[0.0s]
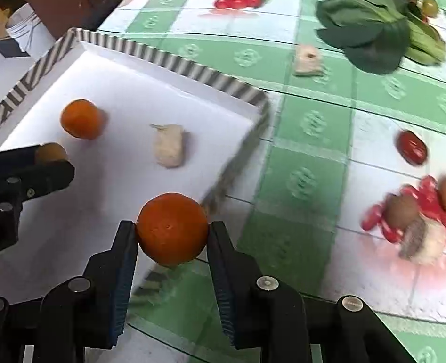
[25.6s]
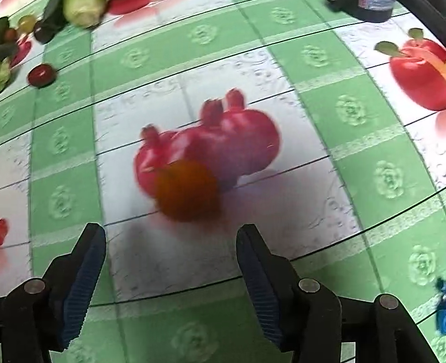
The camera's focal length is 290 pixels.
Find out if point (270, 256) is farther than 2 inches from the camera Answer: Yes.
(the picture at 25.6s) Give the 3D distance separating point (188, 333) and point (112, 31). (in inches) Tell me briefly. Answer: Around 9.8 inches.
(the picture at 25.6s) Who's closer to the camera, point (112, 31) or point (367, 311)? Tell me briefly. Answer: Looks like point (367, 311).
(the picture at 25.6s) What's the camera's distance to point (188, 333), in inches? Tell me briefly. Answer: Depth: 5.2 inches.
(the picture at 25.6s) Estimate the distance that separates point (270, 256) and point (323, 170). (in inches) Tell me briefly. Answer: Straight line: 3.1 inches.
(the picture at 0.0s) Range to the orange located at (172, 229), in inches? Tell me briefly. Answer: Approximately 4.4 inches.
